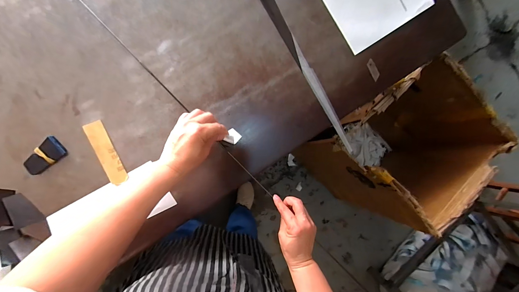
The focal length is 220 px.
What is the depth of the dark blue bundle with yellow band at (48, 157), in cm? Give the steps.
Opposite edges: (29, 172), (60, 143)
Actual size ≈ 7.8 cm
Size in the image = √((60 - 29)² + (172 - 143)²) = 42 px
Depth = focal length × actual size / size in the image = 220 × 7.8 / 42 = 40.9 cm
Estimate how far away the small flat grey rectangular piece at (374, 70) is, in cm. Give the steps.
Opposite edges: (368, 60), (377, 79)
Actual size ≈ 4.6 cm
Size in the image = √((377 - 368)² + (79 - 60)²) = 21 px
Depth = focal length × actual size / size in the image = 220 × 4.6 / 21 = 48.2 cm
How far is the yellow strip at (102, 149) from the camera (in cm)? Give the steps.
Opposite edges: (91, 122), (121, 183)
Actual size ≈ 12.7 cm
Size in the image = √((121 - 91)² + (183 - 122)²) = 68 px
Depth = focal length × actual size / size in the image = 220 × 12.7 / 68 = 41.1 cm
